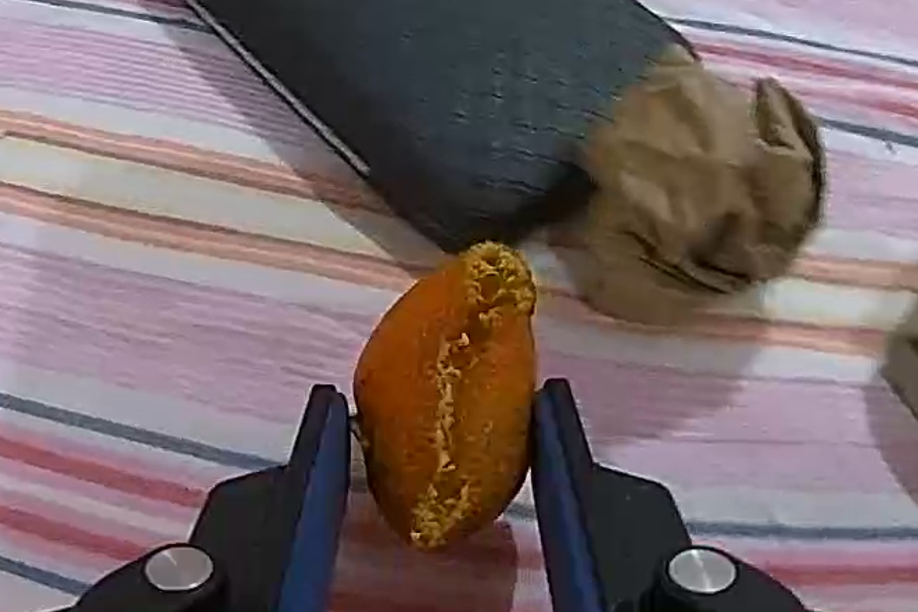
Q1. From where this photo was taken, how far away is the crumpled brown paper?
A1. roughly 13.2 cm

